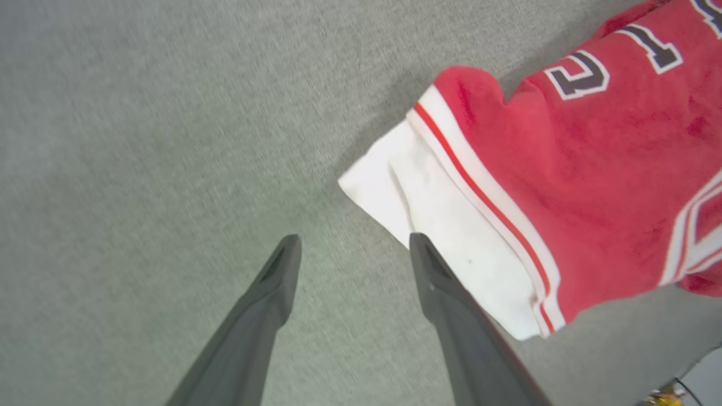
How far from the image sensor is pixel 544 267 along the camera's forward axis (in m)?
0.174

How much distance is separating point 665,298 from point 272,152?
1.021ft

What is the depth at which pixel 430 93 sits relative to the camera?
15.3 cm

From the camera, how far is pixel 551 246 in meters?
0.173

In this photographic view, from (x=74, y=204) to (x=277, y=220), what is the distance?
112 millimetres

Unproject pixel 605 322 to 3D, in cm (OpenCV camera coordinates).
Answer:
(18.2, 9.5, 19.6)

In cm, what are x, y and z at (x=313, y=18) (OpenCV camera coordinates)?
(-2.5, -9.7, 15.1)

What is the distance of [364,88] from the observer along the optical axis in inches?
6.11

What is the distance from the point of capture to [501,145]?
160mm

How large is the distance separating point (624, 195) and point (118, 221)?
0.305 m

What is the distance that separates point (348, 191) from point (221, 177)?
0.071m

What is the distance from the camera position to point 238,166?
15.2 centimetres

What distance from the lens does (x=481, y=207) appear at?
0.165 meters

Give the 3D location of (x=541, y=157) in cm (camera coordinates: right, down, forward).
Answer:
(10.8, -2.2, 16.1)

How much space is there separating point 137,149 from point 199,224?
0.052 m

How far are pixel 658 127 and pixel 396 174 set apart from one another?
0.179 m

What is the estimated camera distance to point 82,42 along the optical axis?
0.143 metres

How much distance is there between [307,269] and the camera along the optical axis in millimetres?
160
